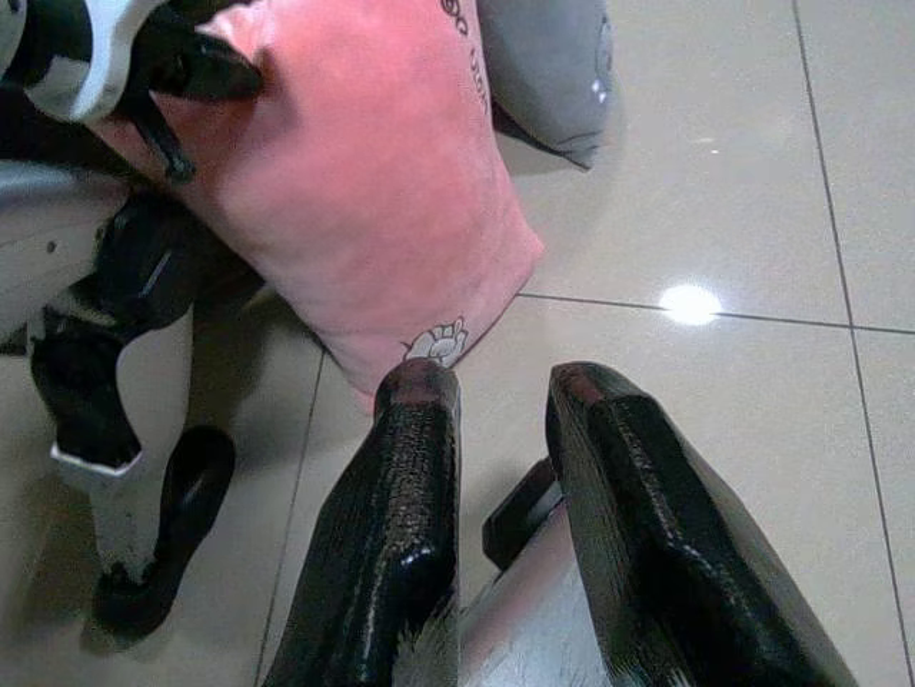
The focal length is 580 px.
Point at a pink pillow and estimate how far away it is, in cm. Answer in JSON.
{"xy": [358, 182], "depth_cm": 38.9}
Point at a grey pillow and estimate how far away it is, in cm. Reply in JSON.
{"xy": [548, 49], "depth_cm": 56.3}
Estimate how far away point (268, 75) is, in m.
0.330
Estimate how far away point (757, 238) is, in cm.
64.9
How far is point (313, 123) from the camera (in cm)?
35.3
